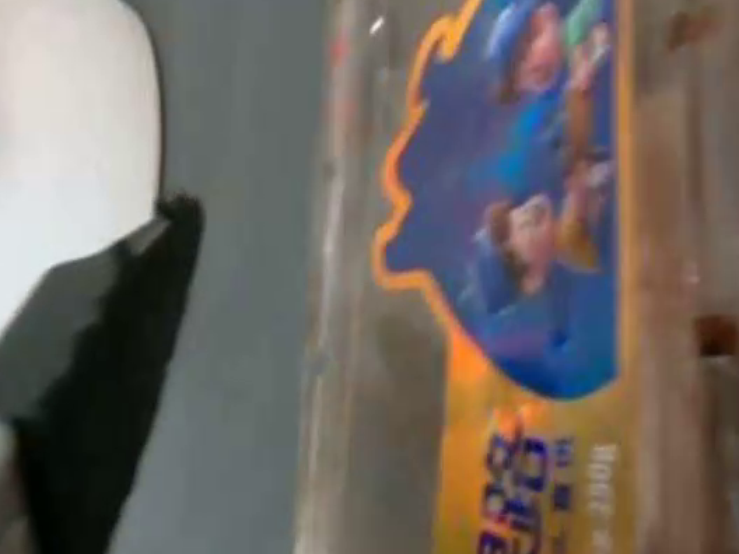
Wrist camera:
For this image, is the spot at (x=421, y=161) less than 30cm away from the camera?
yes

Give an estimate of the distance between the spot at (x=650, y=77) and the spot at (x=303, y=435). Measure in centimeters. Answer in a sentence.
It's about 14.0cm.

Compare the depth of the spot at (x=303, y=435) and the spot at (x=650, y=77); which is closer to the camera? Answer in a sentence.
The spot at (x=650, y=77) is closer.

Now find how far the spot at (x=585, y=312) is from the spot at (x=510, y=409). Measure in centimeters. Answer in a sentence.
I'd say 1.8cm.

